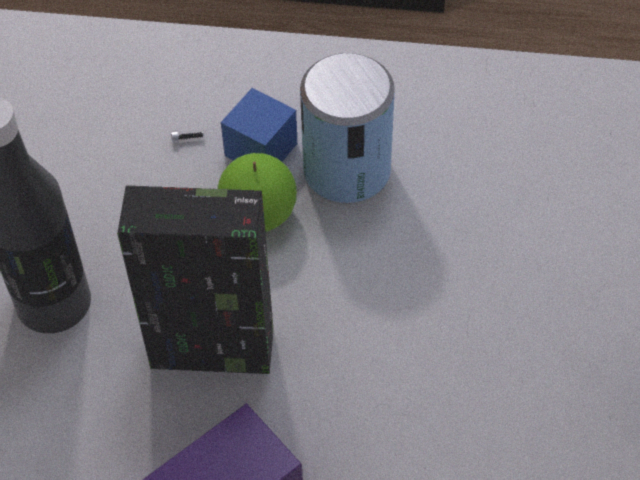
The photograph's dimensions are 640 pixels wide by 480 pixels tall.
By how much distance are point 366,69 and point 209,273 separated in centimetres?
23.9

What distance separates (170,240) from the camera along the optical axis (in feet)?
2.87

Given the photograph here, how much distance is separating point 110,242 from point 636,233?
0.43 m

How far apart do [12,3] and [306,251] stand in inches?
49.04

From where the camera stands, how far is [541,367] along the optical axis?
101.9 cm

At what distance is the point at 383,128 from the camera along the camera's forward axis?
1045mm

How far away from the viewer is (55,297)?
1.00 meters

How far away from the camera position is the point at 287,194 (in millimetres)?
1061

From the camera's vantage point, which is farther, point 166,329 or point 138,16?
point 138,16

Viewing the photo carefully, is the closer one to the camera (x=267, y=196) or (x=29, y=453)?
(x=29, y=453)

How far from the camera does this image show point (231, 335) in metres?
0.97

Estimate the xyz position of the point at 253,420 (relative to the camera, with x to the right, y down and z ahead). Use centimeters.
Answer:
(-4.7, 12.8, 94.5)

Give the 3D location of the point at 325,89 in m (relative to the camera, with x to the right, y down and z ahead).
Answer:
(0.004, -0.117, 1.036)

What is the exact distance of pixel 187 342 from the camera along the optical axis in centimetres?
98.6

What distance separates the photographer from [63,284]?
39.34 inches

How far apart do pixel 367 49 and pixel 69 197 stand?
302 mm

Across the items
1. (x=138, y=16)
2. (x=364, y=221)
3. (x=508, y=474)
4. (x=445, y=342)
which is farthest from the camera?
(x=138, y=16)

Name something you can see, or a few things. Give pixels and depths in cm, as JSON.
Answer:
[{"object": "block", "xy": [259, 127], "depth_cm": 109.9}]
